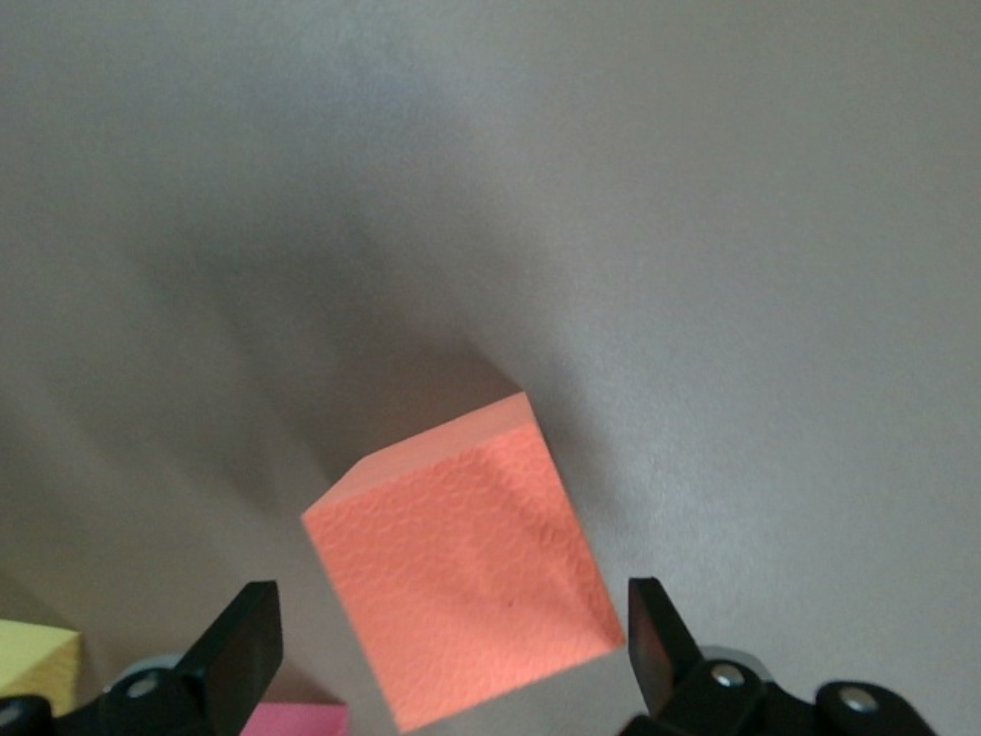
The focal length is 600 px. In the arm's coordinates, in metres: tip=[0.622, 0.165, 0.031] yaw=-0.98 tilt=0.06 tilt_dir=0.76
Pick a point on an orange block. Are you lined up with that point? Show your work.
Orange block: at (468, 575)
Going straight down, the gripper lands at: (455, 586)
Offset right in the picture ~ 0.005 m
Offset up in the picture ~ 0.016 m
Picture right, in the arm's axes = (cos(yaw), sin(yaw)) = (cos(-0.98), sin(-0.98)) = (0.557, -0.830)
Picture up, in the arm's axes = (-sin(yaw), cos(yaw)) = (0.830, 0.557)
Move = offset right * picture right + offset up * picture up = 0.005 * (0.557, -0.830) + 0.016 * (0.830, 0.557) = (0.016, 0.005) m
New position = tip + move = (0.622, 0.165) + (0.016, 0.005) = (0.638, 0.170) m
Distance to move = sqrt(0.016**2 + 0.005**2) = 0.017 m
Lined up (within 0.02 m)? 0.017 < 0.02, so yes
